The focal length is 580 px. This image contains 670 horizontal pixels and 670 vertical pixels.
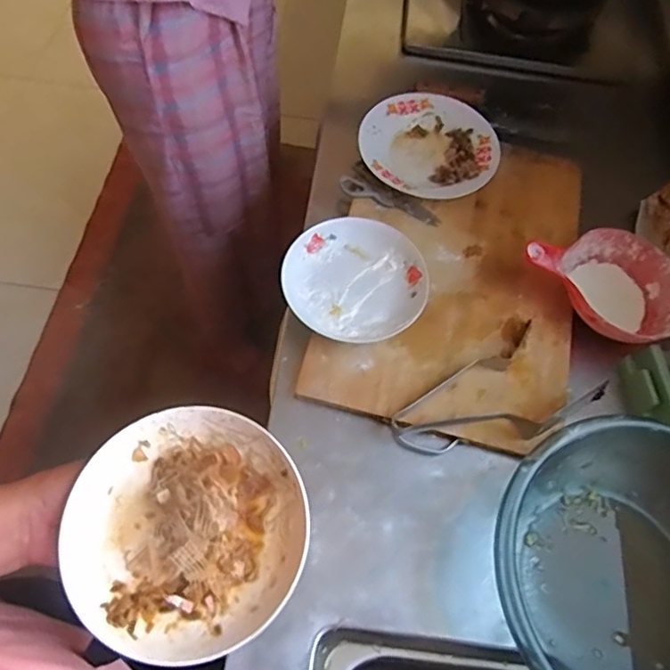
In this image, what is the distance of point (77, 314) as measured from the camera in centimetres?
167.2

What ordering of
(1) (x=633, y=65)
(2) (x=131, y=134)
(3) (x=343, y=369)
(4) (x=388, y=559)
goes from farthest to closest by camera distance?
(1) (x=633, y=65)
(2) (x=131, y=134)
(3) (x=343, y=369)
(4) (x=388, y=559)

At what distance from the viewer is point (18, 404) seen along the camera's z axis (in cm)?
153.8

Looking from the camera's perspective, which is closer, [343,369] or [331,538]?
[331,538]

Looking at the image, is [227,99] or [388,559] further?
[227,99]

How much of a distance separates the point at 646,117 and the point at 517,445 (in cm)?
66.0

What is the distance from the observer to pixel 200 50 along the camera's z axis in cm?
86.3

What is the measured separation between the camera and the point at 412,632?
0.621 meters

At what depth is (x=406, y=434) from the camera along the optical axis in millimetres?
710

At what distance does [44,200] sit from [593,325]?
2.196m

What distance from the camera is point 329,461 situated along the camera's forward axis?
69.0 cm

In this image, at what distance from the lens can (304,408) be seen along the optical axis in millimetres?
724

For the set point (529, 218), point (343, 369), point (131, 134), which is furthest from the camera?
point (131, 134)

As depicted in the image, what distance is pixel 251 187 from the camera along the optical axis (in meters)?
1.097

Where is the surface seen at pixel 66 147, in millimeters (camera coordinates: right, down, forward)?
(-1064, -743, 2307)

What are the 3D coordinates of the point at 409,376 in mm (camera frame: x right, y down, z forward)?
(94, 52, 734)

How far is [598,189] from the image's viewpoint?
0.939 metres

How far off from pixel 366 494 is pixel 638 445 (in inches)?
12.27

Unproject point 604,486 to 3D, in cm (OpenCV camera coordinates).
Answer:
(33.0, 18.6, 71.3)

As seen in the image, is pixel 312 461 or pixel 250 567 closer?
pixel 250 567

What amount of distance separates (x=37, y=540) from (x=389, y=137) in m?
0.718

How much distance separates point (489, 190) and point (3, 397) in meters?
1.335

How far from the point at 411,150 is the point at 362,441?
0.462 metres
